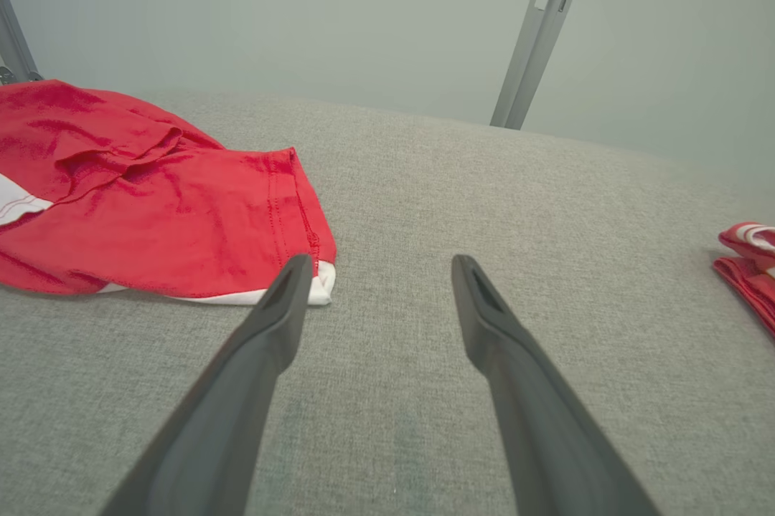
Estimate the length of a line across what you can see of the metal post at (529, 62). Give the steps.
Actual size ≈ 6.8 cm
Edge pixels: (511, 56), (545, 68)
Size in pixels = √((545 - 511)² + (68 - 56)²) = 36 px
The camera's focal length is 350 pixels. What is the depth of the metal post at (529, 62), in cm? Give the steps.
Depth = focal length × actual size / size in pixels = 350 × 6.8 / 36 = 66.1 cm
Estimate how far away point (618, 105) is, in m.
0.66
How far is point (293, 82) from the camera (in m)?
0.68
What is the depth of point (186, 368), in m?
0.15
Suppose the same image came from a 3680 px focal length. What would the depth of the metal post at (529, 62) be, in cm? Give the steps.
Depth = focal length × actual size / size in pixels = 3680 × 6.8 / 36 = 695.1 cm
